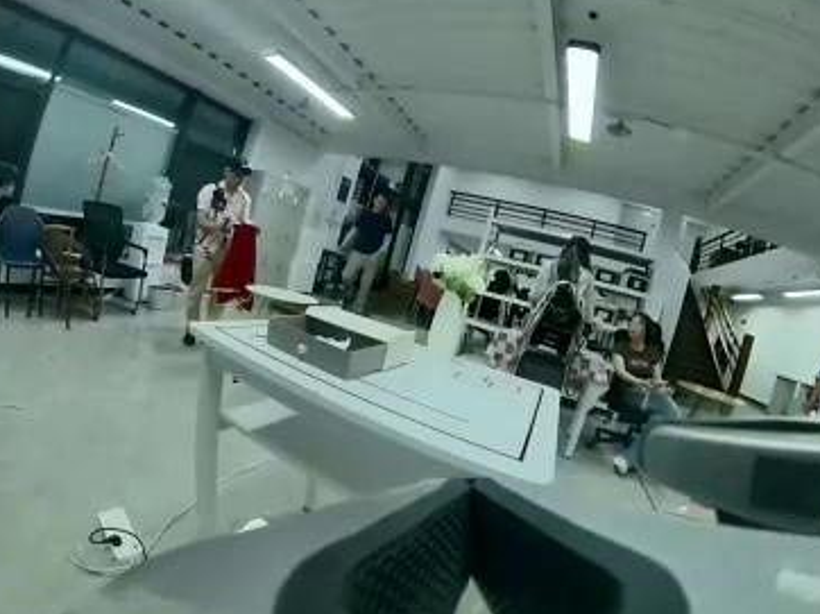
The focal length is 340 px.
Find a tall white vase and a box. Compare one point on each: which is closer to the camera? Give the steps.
Tall white vase: pixel (442, 338), depth ≈ 89.3 cm
Box: pixel (377, 347), depth ≈ 67.6 cm
Comparison: 67.6 < 89.3
Answer: box
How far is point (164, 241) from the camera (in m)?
2.882
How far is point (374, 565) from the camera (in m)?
0.060
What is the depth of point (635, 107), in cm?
227.8
